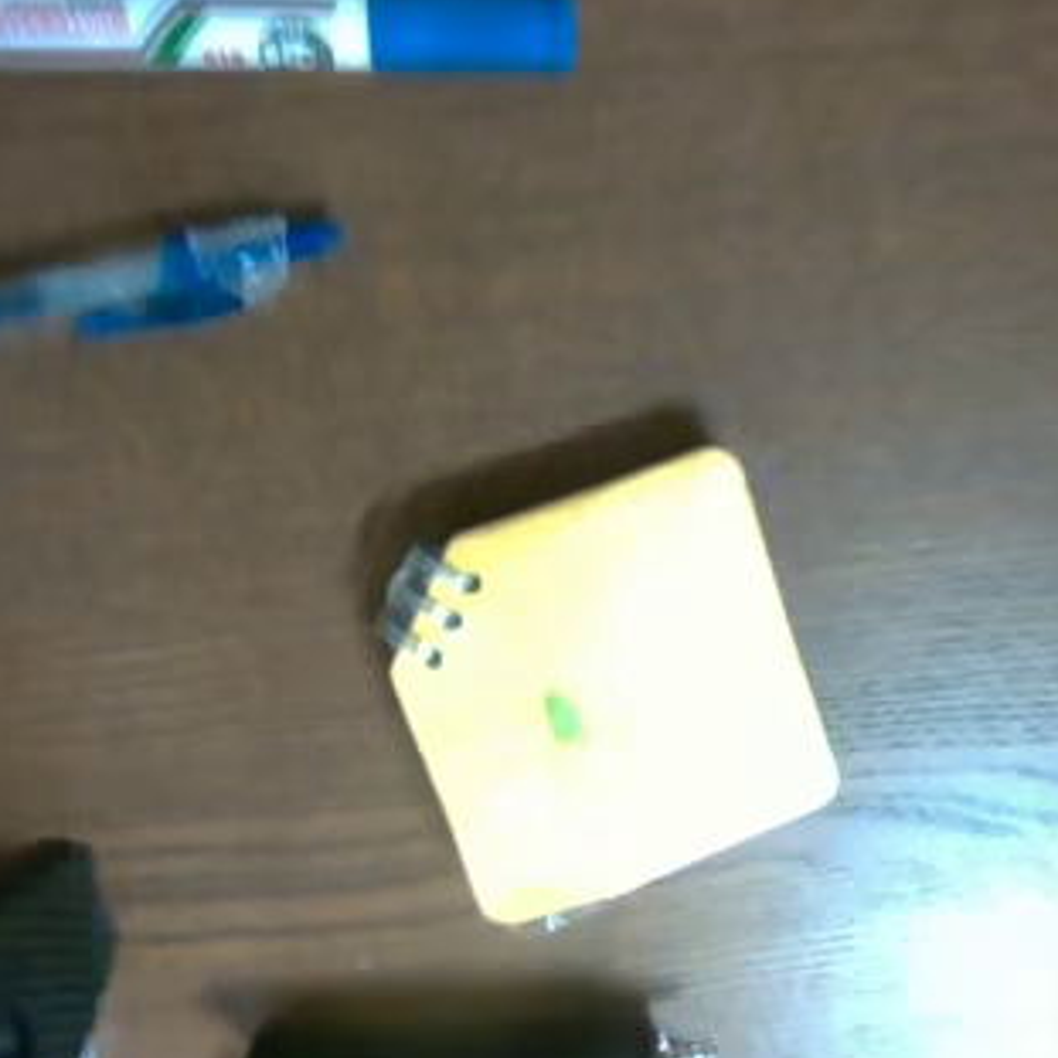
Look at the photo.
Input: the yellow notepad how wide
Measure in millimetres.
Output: 79
